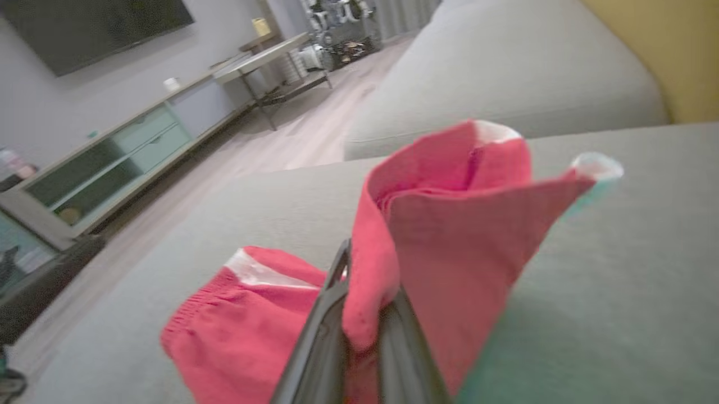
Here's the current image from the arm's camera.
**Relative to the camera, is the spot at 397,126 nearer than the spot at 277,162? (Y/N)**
Y.

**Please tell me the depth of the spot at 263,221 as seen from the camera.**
Approximately 38.6 centimetres.

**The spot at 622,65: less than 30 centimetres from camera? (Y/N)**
N.

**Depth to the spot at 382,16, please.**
313.5 centimetres, roughly.

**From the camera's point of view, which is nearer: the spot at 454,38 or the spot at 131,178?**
The spot at 454,38, I think.

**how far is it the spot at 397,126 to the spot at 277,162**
I'd say 118.6 centimetres.

